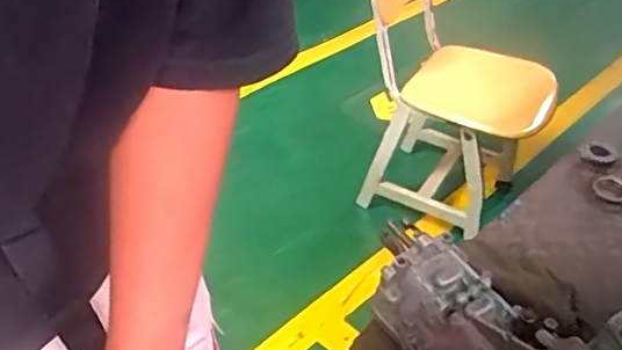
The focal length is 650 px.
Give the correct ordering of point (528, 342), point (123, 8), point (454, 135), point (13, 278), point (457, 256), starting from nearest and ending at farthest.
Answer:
point (123, 8) < point (13, 278) < point (528, 342) < point (457, 256) < point (454, 135)

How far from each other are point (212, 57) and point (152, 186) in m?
0.093

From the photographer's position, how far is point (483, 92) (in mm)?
1745

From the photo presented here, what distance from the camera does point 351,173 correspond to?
2208 mm

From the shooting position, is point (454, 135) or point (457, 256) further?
point (454, 135)

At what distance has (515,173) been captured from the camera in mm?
2001

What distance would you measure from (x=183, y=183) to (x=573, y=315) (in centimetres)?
55.4

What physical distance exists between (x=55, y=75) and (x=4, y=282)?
219 mm

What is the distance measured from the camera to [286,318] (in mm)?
1594

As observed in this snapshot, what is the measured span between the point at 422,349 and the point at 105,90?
0.487m

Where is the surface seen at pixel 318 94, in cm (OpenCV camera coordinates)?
(2.9, -29.1, 232.2)

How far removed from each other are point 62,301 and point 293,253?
122.9 centimetres

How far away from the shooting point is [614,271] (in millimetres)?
846

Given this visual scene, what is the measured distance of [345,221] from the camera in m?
2.075

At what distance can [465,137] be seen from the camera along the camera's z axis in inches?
63.01

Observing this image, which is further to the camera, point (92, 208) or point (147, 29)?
point (92, 208)

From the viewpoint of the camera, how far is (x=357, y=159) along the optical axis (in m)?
2.227

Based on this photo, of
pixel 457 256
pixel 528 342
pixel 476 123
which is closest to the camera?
pixel 528 342

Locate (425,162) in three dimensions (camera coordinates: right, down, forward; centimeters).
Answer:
(37.4, -4.0, 208.6)

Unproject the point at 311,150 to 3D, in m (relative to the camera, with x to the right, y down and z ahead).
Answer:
(0.004, -0.089, 2.276)

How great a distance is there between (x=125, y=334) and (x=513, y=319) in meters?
0.418

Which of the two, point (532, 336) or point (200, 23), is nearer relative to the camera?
point (200, 23)

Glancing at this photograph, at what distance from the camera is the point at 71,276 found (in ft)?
1.708
